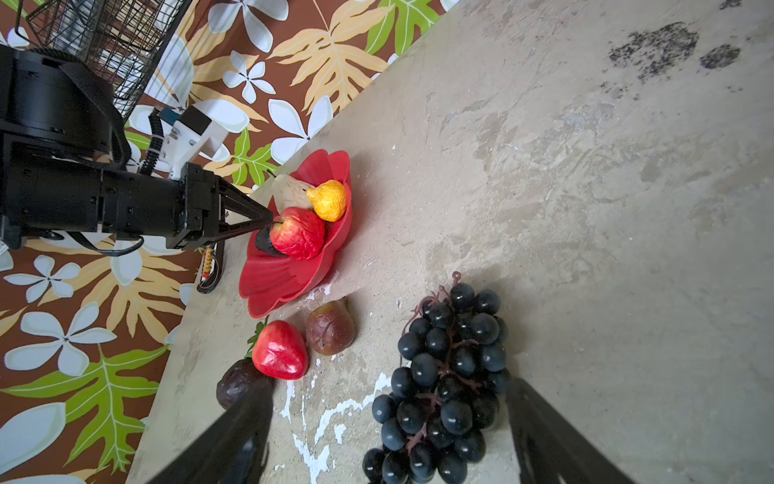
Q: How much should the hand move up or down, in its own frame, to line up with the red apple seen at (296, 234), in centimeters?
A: down 7.1
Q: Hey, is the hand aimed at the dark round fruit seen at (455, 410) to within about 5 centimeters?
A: nope
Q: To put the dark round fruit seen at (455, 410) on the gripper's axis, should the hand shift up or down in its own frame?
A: down
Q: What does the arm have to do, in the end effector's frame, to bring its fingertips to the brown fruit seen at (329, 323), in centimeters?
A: left 5.5, down 10.6, forward 14.9
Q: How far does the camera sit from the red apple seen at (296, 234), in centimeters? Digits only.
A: 36.7
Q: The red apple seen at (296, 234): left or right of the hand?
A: left
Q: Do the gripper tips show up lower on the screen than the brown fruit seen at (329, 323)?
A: yep
